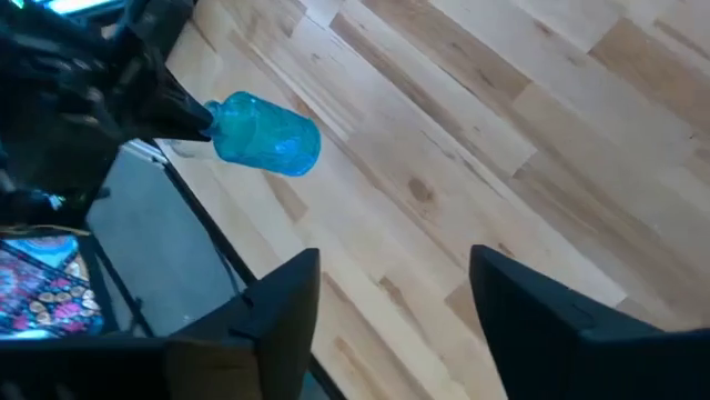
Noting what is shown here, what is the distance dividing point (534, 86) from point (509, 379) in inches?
12.82

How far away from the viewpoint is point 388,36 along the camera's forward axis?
404mm

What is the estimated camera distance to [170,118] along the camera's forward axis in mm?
270

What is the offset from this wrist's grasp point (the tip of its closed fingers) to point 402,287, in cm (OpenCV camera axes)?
(3.5, 8.1, 29.9)

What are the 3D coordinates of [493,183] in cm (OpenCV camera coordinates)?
(13.2, -1.6, 36.1)

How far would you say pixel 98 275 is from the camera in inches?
77.13

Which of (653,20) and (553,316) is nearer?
(553,316)

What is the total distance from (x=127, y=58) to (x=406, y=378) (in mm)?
401

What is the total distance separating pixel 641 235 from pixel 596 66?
0.506 feet

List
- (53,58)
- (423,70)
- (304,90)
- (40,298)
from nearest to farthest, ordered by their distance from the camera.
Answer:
1. (53,58)
2. (423,70)
3. (304,90)
4. (40,298)

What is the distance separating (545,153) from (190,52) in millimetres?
514

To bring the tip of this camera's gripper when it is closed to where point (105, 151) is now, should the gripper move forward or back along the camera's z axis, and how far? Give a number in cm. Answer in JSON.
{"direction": "forward", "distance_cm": 9.2}

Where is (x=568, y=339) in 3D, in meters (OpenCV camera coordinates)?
(0.036, 0.025, 0.063)

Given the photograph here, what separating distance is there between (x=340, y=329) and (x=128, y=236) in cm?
182.9

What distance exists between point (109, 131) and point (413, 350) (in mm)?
355

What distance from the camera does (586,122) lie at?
32.4cm

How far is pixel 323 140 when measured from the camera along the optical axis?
447mm

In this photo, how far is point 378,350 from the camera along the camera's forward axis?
42.4 centimetres

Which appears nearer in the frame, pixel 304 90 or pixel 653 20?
pixel 653 20

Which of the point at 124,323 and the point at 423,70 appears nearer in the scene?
the point at 423,70

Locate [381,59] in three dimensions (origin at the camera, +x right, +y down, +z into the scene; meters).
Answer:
(0.021, -0.160, 0.409)

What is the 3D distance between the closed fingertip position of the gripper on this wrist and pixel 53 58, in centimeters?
22.4

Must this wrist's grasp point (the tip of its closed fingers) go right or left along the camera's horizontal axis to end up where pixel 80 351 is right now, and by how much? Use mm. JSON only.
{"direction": "left", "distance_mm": 38}

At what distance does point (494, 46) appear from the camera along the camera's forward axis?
1.168ft

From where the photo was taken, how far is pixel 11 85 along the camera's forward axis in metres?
0.182

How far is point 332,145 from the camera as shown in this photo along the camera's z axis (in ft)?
1.448

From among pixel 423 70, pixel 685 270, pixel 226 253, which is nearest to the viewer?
pixel 685 270
